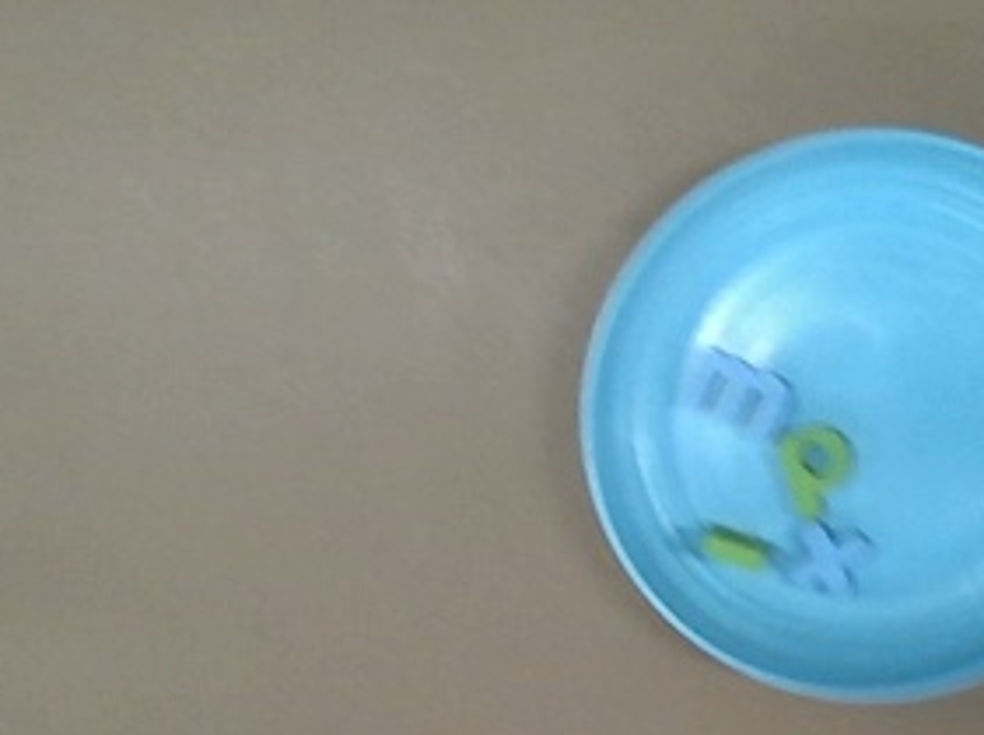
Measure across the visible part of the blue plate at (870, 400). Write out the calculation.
Physical size ~ 20.0 cm
Edges: (873, 131), (873, 698)
Size in pixels = 698 - 131 = 567 px
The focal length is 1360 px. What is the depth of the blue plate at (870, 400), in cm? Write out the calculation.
Distance = focal length * physical size / size in pixels = 1360 * 20.0 / 567 = 48.0 cm
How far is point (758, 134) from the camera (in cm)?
48.8
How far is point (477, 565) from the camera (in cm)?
52.9
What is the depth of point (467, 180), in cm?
50.7
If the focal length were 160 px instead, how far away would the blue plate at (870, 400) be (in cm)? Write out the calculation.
Distance = focal length * physical size / size in pixels = 160 * 20.0 / 567 = 5.6 cm
